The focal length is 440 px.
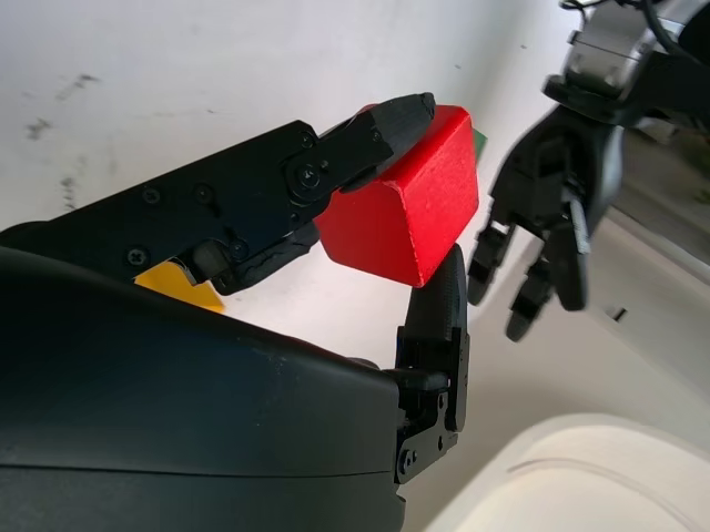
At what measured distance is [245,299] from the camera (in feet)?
1.249

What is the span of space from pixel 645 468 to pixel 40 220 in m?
1.257

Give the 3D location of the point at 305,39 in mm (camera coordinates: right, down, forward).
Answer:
(-33, -130, 248)

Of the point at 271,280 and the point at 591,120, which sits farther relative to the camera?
the point at 271,280

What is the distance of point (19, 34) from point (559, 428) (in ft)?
3.463

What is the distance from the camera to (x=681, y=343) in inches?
55.16

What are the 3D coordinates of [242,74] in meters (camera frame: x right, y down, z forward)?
(-0.067, -0.106, 0.238)

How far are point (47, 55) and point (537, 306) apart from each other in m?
0.355

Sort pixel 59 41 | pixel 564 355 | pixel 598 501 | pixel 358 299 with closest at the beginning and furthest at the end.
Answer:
pixel 59 41, pixel 358 299, pixel 598 501, pixel 564 355

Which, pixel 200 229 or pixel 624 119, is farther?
pixel 624 119

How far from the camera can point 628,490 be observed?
1053mm

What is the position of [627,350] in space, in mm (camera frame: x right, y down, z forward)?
(803, 255, 1318)

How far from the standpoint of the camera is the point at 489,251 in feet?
1.252

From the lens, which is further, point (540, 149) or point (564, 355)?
point (564, 355)

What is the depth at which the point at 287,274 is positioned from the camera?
39.6 centimetres

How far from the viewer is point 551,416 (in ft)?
3.737

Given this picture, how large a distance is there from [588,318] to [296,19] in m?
1.397

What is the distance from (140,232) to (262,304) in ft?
1.110

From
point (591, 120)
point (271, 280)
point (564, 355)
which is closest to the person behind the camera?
point (591, 120)

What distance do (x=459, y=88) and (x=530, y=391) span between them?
1.011 metres

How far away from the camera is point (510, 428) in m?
1.103

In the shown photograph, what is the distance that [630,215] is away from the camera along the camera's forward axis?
1810mm

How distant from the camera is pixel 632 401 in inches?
47.40
